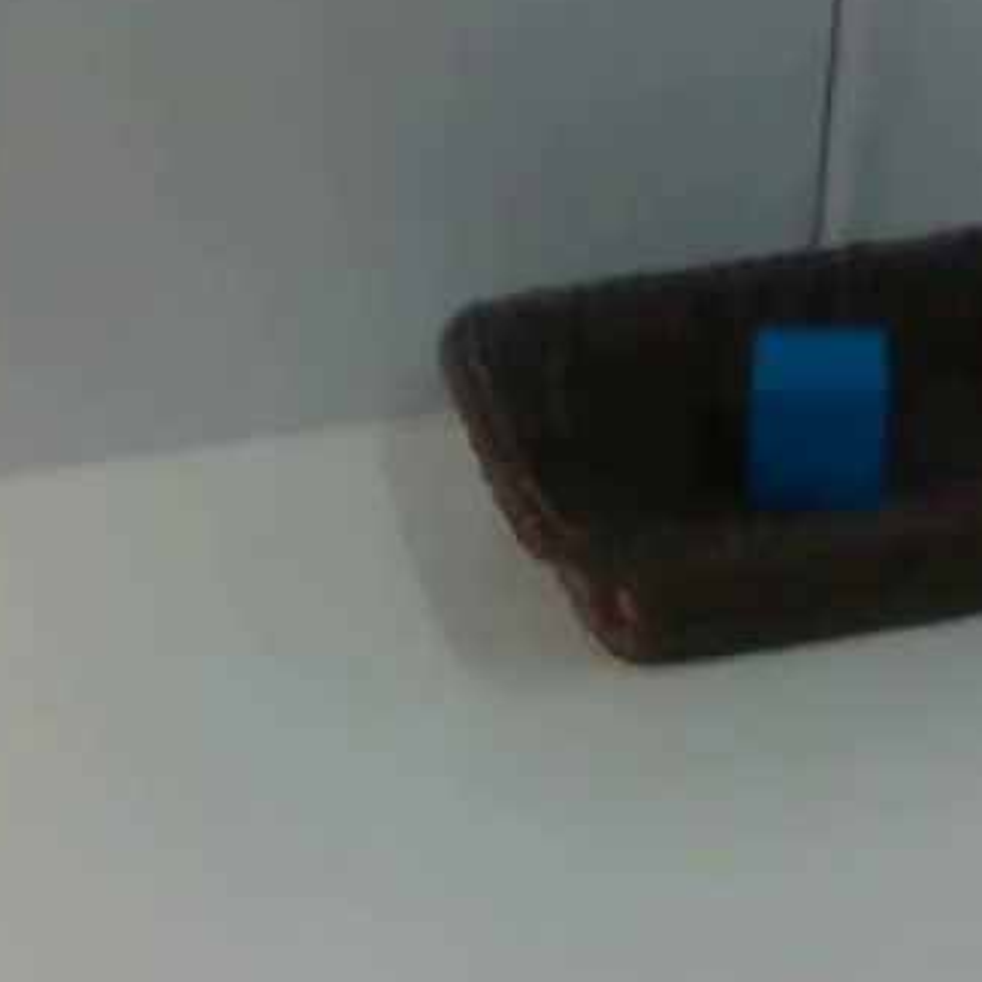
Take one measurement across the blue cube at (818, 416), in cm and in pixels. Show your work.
Real span ≈ 4.9 cm
Opposite edges: (751, 414), (887, 420)
Span in the image = sqrt((887 - 751)^2 + (420 - 414)^2) = 136 px
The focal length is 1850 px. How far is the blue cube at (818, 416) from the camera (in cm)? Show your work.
Depth = focal length * real span / span in the image = 1850 * 4.9 / 136 = 66.7 cm
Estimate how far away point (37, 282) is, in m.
0.733
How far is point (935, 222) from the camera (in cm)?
80.5
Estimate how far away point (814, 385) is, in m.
0.679
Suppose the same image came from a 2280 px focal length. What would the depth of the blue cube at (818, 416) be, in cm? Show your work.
Depth = focal length * real span / span in the image = 2280 * 4.9 / 136 = 82.1 cm
